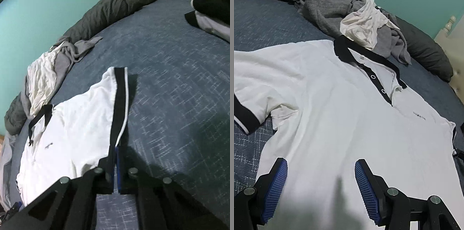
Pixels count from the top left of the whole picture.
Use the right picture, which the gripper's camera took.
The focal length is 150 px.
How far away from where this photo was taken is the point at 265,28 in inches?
11.18

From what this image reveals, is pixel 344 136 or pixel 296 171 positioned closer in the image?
pixel 296 171

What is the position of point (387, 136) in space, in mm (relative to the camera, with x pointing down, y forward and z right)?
(33, 243, 63)

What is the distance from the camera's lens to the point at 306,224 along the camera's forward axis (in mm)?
108

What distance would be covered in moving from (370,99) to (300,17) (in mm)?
392

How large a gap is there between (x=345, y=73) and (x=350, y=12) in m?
0.315

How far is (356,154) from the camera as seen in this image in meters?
0.182

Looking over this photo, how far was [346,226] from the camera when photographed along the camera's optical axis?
12.1cm

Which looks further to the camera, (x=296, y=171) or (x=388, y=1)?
(x=388, y=1)

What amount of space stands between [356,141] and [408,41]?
0.838 meters

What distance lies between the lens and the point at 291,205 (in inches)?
4.46

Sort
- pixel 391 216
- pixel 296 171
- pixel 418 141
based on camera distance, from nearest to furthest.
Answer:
pixel 391 216 < pixel 296 171 < pixel 418 141

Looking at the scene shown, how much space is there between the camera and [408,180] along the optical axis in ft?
0.672

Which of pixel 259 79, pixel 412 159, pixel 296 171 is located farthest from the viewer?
pixel 412 159

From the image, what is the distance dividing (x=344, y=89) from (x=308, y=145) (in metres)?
0.132

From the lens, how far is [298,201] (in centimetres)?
11.8

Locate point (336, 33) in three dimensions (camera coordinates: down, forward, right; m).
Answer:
(-0.250, 0.426, -0.028)

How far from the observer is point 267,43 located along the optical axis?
0.810 feet

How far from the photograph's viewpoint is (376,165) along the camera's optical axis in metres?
0.190

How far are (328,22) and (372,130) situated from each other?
379mm

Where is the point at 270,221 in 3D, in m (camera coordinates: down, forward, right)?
(0.092, 0.096, -0.062)

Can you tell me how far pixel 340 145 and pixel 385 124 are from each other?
0.357ft

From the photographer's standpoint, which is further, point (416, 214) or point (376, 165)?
point (376, 165)
